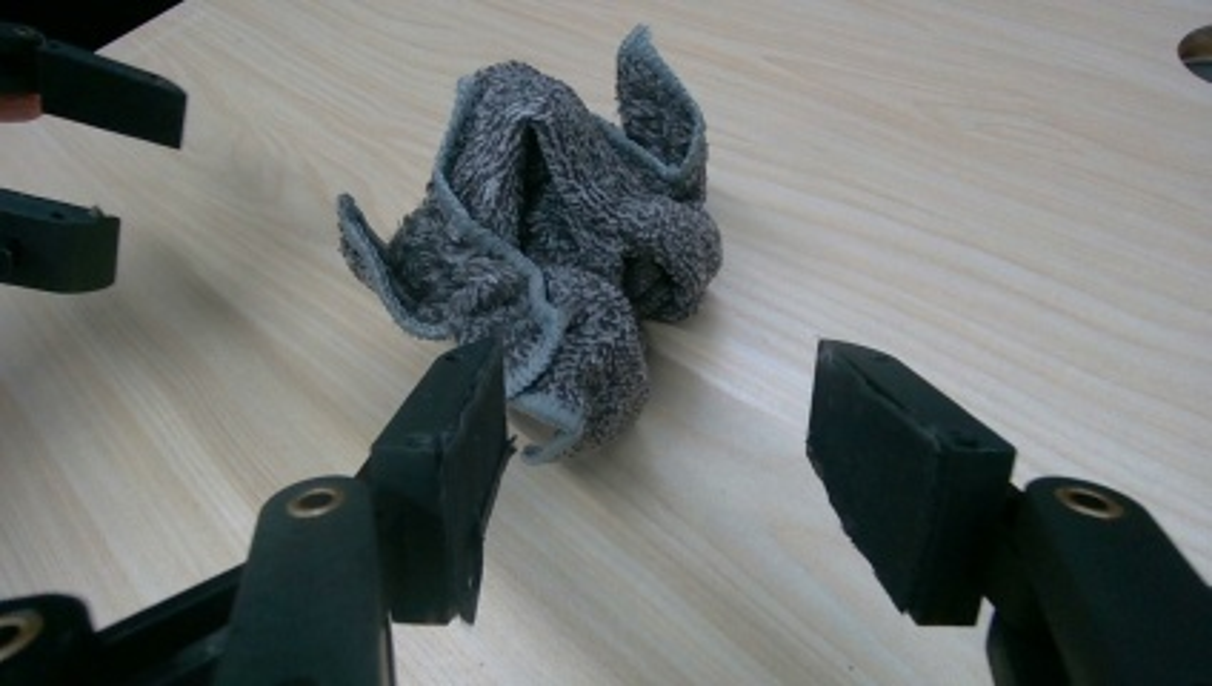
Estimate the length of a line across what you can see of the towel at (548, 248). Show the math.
Actual size ≈ 10.6 cm
Opposite edges: (453, 340), (697, 107)
Size in pixels = sqrt((697 - 453)^2 + (340 - 107)^2) = 337 px
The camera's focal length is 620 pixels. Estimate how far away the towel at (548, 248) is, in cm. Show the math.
Depth = focal length * actual size / size in pixels = 620 * 10.6 / 337 = 19.5 cm
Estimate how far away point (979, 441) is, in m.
0.070
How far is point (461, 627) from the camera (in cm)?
17.3
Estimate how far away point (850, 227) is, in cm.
23.1
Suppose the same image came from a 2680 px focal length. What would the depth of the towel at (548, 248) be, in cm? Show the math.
Depth = focal length * actual size / size in pixels = 2680 * 10.6 / 337 = 84.3 cm
